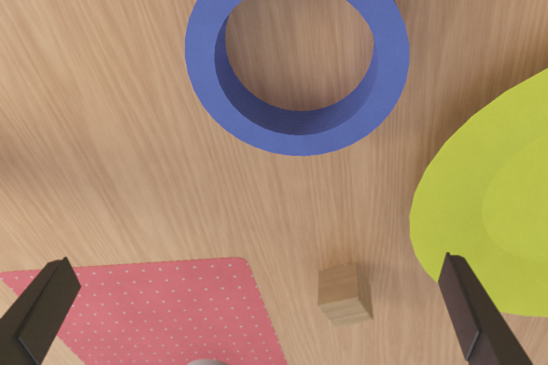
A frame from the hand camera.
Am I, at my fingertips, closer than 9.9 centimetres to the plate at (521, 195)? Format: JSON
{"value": false}
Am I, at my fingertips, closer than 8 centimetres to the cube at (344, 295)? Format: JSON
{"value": false}
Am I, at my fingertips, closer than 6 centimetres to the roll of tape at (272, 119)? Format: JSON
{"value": false}
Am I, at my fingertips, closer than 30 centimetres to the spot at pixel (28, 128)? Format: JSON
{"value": true}
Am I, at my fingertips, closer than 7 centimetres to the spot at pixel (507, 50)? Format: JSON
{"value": false}
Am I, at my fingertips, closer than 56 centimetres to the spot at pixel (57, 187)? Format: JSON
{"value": true}
